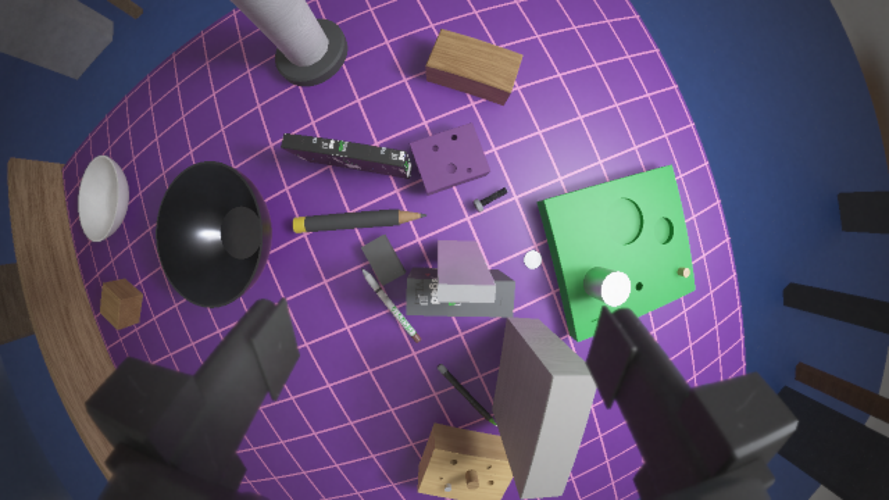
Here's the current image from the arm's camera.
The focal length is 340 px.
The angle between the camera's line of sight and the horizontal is 86 deg.
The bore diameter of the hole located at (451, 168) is 1.1 cm.
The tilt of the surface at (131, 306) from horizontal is 90 deg.
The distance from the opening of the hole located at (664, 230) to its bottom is 0.9 cm.
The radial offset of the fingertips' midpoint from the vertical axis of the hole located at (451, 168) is 8.6 cm.
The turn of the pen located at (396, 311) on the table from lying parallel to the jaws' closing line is 52 deg.
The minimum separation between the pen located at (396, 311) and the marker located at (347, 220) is 4.4 cm.
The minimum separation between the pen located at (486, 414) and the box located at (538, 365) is 0.6 cm.
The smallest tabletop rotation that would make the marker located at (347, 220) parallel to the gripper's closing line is 5 deg.
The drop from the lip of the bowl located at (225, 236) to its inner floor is 7.7 cm.
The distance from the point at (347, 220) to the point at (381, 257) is 5.3 cm.
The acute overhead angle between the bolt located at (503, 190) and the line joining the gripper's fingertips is 31 deg.
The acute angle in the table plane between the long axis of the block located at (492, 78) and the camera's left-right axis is 18 deg.
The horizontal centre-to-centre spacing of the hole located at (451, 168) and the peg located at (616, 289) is 20.1 cm.
